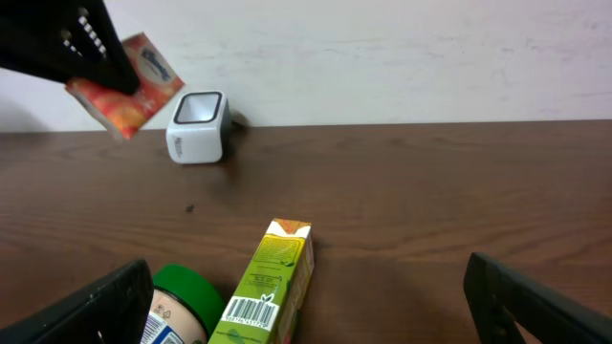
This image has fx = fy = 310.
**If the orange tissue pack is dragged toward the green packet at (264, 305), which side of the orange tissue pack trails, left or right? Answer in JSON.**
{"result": "left"}

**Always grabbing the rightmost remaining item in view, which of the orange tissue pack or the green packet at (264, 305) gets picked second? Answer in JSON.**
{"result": "the orange tissue pack"}

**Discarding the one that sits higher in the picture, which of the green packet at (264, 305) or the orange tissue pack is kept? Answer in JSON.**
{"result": "the green packet"}

